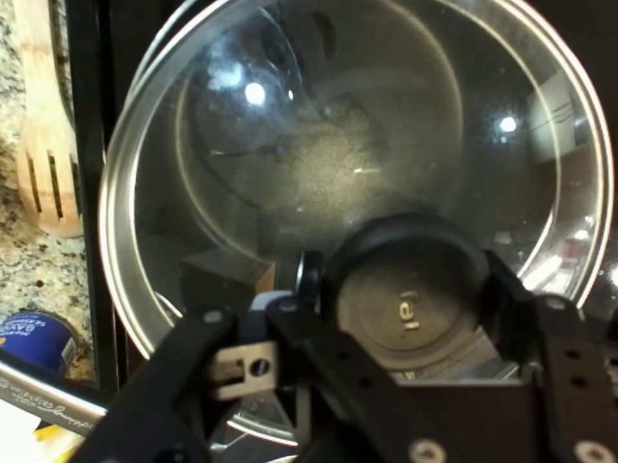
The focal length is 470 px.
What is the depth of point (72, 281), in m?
0.394
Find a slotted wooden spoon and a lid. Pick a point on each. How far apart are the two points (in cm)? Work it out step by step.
Slotted wooden spoon: at (47, 155), depth ≈ 34.0 cm
Lid: at (327, 114), depth ≈ 20.8 cm
Difference in the image plane ≈ 19.7 cm
Depth difference = 34.0 − 20.8 = 13.2 cm
Total distance = √(difference in the image plane² + depth difference²) = √(19.7² + 13.2²) = 23.7 cm
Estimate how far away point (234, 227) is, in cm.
21.7
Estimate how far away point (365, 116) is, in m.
0.210
